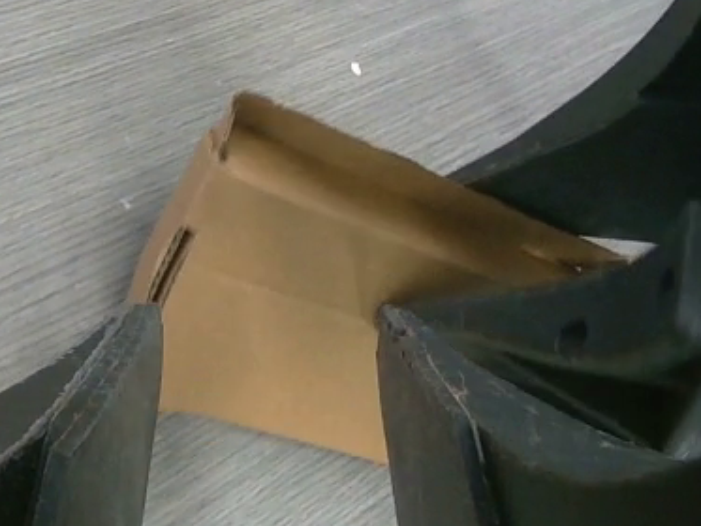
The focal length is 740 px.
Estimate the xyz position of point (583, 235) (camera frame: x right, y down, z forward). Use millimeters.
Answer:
(68, -8, 222)

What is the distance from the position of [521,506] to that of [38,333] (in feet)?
0.636

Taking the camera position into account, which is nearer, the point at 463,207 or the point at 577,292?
the point at 577,292

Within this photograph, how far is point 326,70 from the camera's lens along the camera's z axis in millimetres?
295

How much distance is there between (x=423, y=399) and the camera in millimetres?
105

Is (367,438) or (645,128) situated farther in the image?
(367,438)

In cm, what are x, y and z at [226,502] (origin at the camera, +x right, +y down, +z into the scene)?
(-4.0, 7.8, 23.9)

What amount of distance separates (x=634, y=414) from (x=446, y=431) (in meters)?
0.085

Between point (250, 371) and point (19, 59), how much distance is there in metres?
0.133

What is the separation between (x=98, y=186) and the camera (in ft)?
0.796

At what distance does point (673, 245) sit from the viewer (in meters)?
0.120

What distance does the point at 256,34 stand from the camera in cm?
28.4

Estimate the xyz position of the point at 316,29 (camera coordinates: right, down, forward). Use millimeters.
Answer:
(-14, -96, 298)

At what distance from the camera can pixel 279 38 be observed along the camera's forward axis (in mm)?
289

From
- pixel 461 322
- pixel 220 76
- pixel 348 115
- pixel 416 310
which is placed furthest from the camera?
pixel 348 115

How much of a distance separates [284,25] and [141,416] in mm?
205

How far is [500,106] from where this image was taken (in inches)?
13.12

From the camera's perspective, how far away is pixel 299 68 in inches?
11.41

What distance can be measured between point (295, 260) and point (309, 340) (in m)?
0.028

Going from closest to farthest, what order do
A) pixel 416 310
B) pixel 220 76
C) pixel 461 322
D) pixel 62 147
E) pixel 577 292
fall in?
pixel 577 292
pixel 461 322
pixel 416 310
pixel 62 147
pixel 220 76

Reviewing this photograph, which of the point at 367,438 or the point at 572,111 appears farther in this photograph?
the point at 367,438

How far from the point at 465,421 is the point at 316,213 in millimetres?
110

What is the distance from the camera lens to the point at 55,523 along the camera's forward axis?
7.7 centimetres
